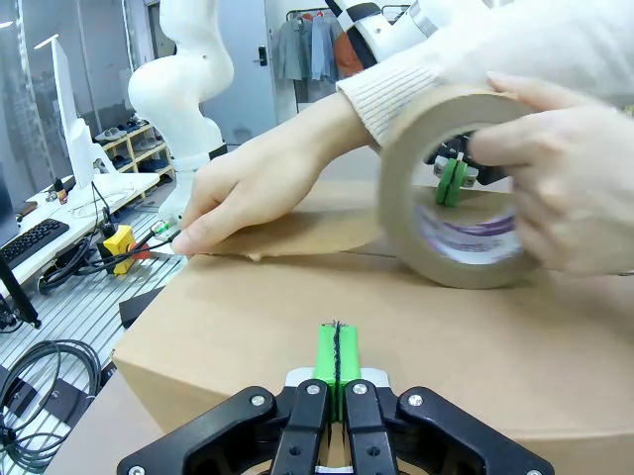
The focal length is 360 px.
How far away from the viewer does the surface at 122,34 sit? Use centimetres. 278.2 cm
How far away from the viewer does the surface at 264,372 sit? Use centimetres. 16.8 cm
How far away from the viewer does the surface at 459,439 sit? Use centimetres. 7.5 cm
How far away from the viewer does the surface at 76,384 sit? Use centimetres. 43.6 cm
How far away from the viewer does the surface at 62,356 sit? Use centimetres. 48.1 cm
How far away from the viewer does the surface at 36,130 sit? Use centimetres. 209.8 cm
